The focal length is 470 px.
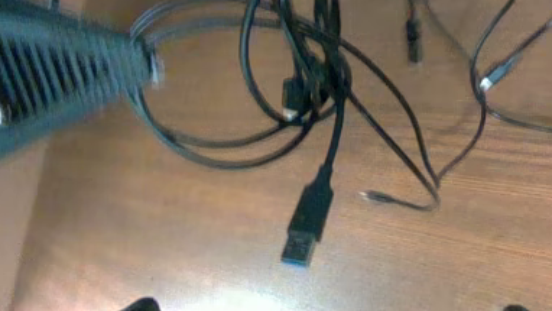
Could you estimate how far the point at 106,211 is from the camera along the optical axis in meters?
0.780

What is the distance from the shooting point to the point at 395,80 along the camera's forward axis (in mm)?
446

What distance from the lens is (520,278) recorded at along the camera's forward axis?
0.332 meters

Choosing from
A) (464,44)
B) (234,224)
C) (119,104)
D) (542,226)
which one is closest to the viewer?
(542,226)

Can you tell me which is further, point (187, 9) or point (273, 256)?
point (187, 9)

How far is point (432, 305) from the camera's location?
376 millimetres

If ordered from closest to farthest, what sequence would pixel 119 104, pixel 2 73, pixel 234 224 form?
pixel 2 73
pixel 234 224
pixel 119 104

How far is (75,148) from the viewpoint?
90.4 cm

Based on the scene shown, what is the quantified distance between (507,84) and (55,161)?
2.776 feet

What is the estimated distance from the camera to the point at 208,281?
57.6 centimetres

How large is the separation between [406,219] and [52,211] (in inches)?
28.66

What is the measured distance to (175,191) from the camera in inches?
25.99

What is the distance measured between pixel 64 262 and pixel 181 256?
323 mm

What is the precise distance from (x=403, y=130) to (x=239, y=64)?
0.272 metres

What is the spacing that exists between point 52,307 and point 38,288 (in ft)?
0.234

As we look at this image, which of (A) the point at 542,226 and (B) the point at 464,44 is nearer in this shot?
(A) the point at 542,226

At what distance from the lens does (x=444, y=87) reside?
0.407 meters

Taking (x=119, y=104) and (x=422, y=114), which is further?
(x=119, y=104)

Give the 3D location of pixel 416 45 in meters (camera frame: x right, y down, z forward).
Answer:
(0.135, -0.105, 0.435)

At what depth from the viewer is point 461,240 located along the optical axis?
1.210 ft

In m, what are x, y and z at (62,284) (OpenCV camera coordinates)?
(-0.351, 0.214, 0.827)

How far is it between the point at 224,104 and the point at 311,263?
0.252 meters

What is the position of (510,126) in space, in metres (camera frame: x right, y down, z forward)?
(0.190, -0.023, 0.359)
